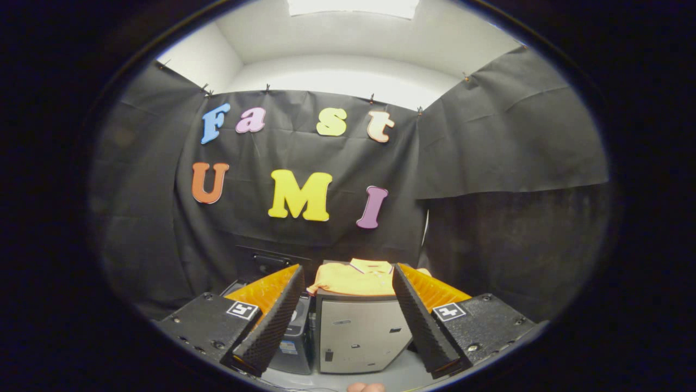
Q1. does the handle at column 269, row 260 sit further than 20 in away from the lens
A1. yes

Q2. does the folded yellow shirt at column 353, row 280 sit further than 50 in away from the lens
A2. no

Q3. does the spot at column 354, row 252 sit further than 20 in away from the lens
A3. yes

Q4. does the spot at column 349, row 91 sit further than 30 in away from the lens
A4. yes

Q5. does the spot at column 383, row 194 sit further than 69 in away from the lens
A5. no

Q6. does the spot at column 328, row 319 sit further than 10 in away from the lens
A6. yes

